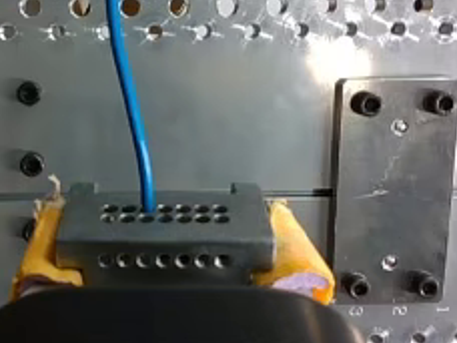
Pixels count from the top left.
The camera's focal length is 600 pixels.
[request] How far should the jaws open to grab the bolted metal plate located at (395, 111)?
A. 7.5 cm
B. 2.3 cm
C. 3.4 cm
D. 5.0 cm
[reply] D.
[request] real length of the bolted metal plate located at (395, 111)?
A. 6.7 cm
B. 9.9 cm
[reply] B.
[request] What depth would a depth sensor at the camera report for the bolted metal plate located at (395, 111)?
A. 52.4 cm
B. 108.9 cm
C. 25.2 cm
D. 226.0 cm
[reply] C.
